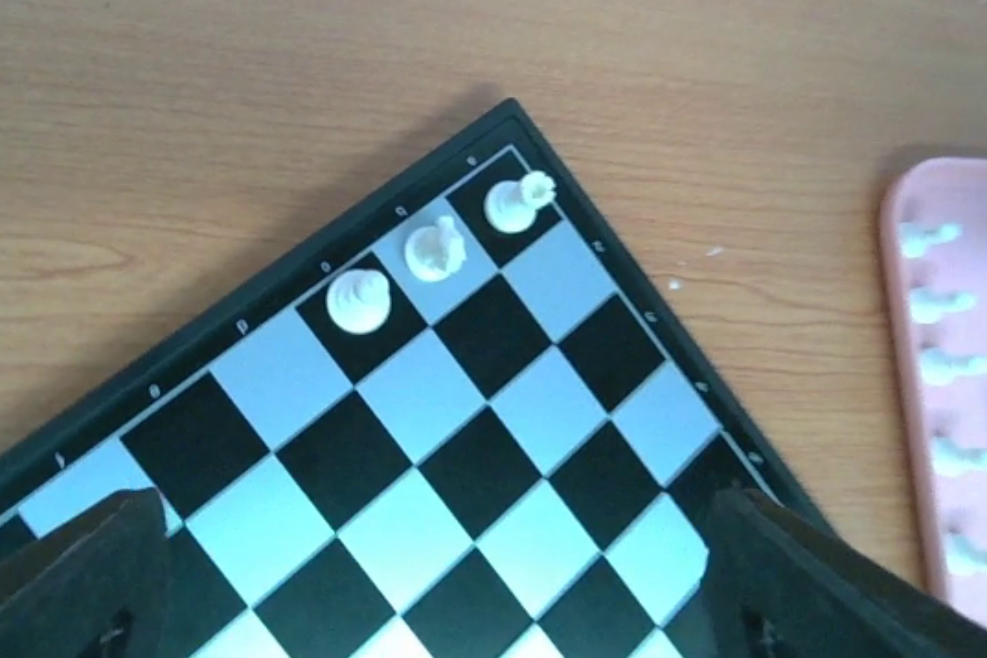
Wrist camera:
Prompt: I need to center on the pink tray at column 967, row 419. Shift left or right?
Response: Right!

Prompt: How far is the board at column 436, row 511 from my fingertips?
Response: approx 137 mm

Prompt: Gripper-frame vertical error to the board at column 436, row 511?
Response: The up/down offset of the board at column 436, row 511 from the tool axis, in gripper coordinates, is 92 mm down.

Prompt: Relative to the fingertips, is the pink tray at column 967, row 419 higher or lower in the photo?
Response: In the photo, the pink tray at column 967, row 419 appears higher than the fingertips.

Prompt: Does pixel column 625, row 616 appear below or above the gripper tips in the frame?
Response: Pixel column 625, row 616 appears below the gripper tips in the frame.

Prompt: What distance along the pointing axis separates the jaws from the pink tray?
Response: The pink tray: 180 mm.

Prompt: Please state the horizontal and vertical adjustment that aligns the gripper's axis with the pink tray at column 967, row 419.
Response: Move 228 mm to the right and 113 mm down.

